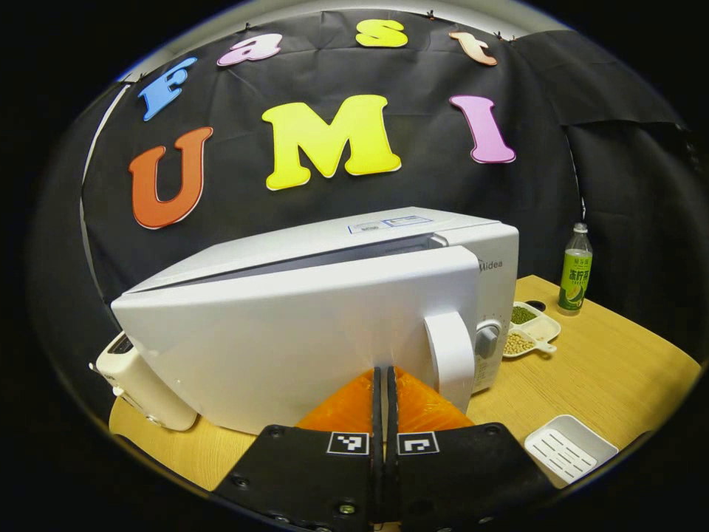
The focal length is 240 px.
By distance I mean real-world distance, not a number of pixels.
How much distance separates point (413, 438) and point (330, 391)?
8.8 centimetres

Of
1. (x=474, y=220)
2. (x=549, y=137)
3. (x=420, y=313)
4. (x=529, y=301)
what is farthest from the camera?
(x=549, y=137)

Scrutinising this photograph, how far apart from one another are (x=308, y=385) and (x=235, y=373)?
5.1 centimetres

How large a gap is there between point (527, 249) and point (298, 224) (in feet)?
2.23

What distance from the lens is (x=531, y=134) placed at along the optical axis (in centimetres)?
48.0

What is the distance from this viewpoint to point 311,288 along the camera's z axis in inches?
4.48

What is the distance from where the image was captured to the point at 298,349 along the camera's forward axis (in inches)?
4.88

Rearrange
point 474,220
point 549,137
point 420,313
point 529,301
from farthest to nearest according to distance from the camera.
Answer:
point 549,137
point 529,301
point 474,220
point 420,313

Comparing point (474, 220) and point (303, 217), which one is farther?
point (303, 217)

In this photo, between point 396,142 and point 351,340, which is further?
point 396,142

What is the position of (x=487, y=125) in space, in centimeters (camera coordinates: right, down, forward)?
(37.8, -49.1, 51.1)

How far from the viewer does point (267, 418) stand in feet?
0.48

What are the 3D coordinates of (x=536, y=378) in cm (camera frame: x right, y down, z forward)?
(23.9, 17.7, 21.3)

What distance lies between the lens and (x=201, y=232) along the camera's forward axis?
50.4 cm

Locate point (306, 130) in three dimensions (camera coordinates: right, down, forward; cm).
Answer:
(-13.5, -38.8, 50.2)

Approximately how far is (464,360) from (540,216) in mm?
733

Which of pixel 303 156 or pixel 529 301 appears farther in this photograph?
pixel 303 156

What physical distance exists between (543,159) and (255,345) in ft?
2.86

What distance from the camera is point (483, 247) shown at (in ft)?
0.48

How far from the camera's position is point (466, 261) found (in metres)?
0.12

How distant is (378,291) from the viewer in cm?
11.6

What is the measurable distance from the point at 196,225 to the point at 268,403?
544 millimetres

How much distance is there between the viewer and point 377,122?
0.52m
